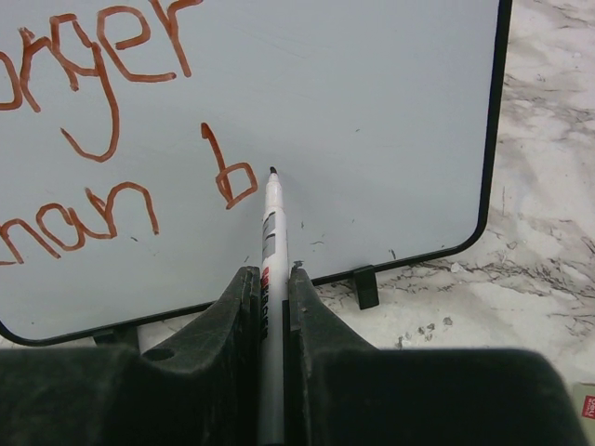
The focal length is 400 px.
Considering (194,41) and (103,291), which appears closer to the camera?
(194,41)

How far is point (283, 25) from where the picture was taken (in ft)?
0.561

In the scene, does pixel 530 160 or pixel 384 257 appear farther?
pixel 530 160

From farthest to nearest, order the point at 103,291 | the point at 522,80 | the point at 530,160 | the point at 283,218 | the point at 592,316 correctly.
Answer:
the point at 522,80
the point at 530,160
the point at 592,316
the point at 103,291
the point at 283,218

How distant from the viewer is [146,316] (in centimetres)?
24.7

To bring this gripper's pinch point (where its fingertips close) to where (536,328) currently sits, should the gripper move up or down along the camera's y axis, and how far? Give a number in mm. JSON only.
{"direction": "down", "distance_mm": 49}

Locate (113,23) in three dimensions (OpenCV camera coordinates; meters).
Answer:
(-0.075, -0.081, 0.162)

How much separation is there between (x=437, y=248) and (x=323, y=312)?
17.2 centimetres

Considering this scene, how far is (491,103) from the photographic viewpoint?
20.3cm

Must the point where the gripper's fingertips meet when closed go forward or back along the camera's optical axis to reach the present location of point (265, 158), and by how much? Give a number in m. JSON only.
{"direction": "forward", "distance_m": 0.055}

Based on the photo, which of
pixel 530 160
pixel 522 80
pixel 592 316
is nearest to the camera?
pixel 592 316

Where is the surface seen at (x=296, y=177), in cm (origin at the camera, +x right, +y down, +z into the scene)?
(-0.1, -2.4, 21.2)

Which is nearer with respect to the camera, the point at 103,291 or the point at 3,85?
the point at 3,85

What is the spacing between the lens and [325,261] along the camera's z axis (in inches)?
9.59

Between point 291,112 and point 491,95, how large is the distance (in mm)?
100

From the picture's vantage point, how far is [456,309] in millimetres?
267

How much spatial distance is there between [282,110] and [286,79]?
14 millimetres

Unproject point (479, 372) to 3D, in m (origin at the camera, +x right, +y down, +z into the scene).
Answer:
(0.015, 0.012, 0.032)

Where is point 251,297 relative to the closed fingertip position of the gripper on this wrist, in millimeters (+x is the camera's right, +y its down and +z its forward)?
(-5, 1, -38)

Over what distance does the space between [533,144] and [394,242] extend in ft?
0.501

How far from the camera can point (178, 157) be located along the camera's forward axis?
7.77 inches

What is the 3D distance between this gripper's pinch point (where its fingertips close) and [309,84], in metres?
0.093

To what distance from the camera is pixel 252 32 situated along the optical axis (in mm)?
171

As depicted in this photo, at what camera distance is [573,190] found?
0.958 feet

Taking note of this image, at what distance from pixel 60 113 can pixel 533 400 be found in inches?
7.98

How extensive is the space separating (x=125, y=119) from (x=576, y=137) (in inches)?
12.43

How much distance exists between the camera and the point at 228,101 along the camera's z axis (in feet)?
0.610
